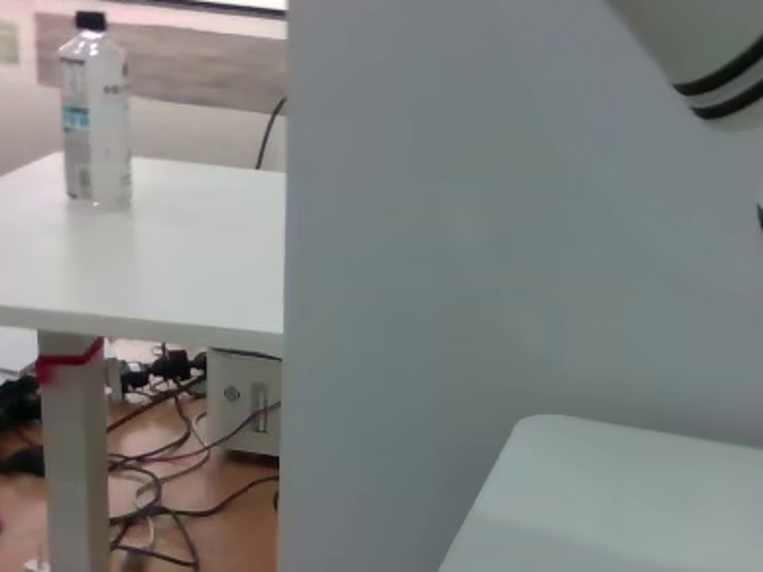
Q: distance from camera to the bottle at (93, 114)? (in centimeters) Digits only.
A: 99.6
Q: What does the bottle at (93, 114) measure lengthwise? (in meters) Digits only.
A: 0.167
